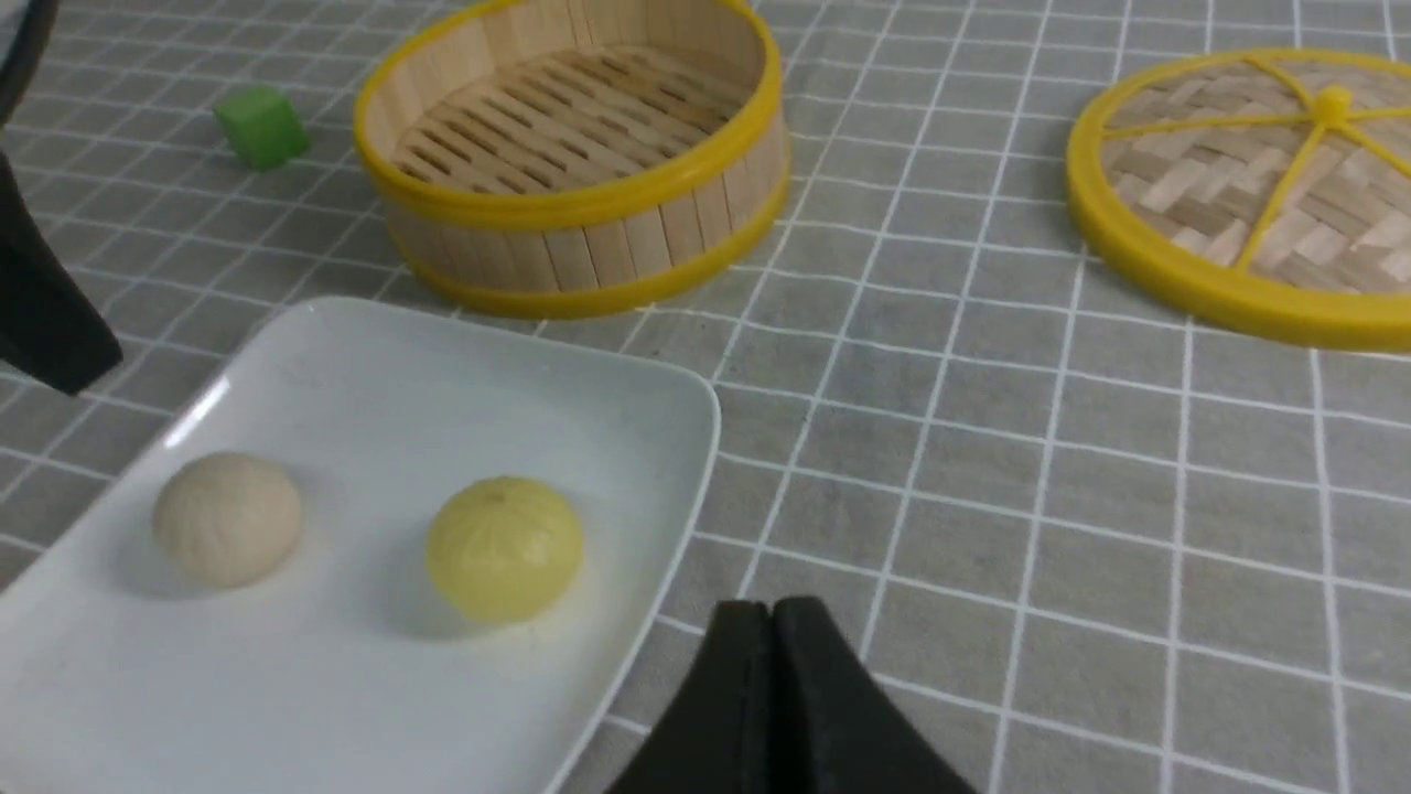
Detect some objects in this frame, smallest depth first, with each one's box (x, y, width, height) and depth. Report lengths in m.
1. yellow round food: [427, 476, 156, 147]; 0.344 m
2. white tray: [0, 299, 720, 495]; 0.362 m
3. beige round food: [151, 452, 151, 136]; 0.379 m
4. bamboo steamer basket: [1068, 50, 343, 301]; 0.451 m
5. bamboo steamer basket: [354, 0, 435, 318]; 0.543 m
6. green block: [214, 86, 96, 85]; 0.597 m

